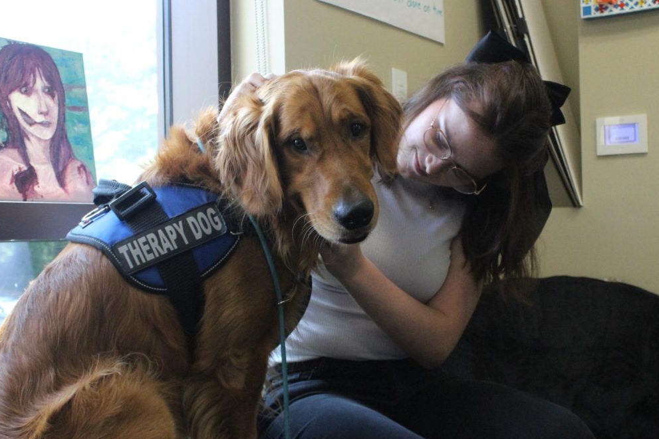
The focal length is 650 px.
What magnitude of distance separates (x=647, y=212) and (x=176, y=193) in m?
1.99

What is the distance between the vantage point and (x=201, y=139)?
1.22 metres

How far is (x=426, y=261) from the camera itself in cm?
147

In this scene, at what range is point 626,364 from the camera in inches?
87.8

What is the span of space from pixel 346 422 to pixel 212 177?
1.63 ft

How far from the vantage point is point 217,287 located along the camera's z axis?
3.58ft

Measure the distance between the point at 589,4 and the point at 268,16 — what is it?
1.42 metres

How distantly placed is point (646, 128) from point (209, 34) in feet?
5.46

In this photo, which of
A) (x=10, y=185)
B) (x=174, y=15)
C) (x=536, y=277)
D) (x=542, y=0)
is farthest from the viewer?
(x=542, y=0)

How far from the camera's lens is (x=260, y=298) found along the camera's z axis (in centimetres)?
112

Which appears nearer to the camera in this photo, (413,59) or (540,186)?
(540,186)

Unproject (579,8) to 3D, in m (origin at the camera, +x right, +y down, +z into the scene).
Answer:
(1.00, -0.84, 2.61)

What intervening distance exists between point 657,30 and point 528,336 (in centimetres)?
125

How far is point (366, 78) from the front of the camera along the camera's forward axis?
1280mm

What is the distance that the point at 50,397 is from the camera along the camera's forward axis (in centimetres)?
94

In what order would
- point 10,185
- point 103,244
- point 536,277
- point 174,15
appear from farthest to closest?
point 536,277
point 174,15
point 10,185
point 103,244

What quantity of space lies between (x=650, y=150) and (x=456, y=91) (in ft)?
4.54

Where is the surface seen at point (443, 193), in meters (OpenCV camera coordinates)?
(0.27, -0.06, 1.56)

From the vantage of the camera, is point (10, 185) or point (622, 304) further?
point (622, 304)

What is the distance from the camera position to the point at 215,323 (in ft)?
3.57

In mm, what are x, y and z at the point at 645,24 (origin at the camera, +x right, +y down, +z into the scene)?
(1198, -738, 2460)

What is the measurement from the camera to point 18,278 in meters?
1.51

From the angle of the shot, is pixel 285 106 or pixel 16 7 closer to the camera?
pixel 285 106
